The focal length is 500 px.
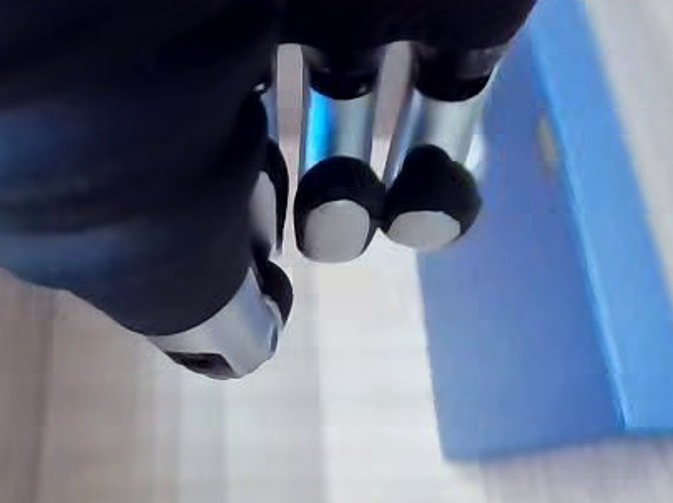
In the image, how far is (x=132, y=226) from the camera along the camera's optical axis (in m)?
0.059

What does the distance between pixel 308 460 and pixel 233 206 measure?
0.382 meters

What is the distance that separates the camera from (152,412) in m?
0.392

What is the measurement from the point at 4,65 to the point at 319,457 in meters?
0.413

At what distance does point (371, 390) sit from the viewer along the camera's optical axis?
44.4cm

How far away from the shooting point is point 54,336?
40.2cm

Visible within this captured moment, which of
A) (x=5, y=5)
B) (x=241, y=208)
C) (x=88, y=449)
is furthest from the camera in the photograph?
(x=88, y=449)

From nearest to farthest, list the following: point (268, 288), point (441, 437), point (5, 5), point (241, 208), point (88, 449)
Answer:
point (5, 5)
point (241, 208)
point (268, 288)
point (88, 449)
point (441, 437)

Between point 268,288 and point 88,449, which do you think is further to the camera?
point 88,449

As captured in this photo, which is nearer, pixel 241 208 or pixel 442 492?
pixel 241 208

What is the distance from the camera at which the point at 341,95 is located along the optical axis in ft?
0.388

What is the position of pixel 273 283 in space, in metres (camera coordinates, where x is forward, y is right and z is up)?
(0.108, -0.014, -0.007)

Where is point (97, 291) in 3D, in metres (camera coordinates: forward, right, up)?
(0.064, -0.033, -0.005)

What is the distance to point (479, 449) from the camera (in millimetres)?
375

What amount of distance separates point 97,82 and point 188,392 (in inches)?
15.68

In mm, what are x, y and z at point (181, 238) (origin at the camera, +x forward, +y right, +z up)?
(64, -20, 2)

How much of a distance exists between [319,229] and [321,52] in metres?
0.039

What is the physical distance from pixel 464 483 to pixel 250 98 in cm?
43.6

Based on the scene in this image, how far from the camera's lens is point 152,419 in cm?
39.0

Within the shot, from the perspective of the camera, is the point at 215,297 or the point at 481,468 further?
the point at 481,468

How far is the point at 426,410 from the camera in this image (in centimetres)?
44.6

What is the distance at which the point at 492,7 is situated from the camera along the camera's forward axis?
0.086 m

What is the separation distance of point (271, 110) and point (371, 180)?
2.9 centimetres
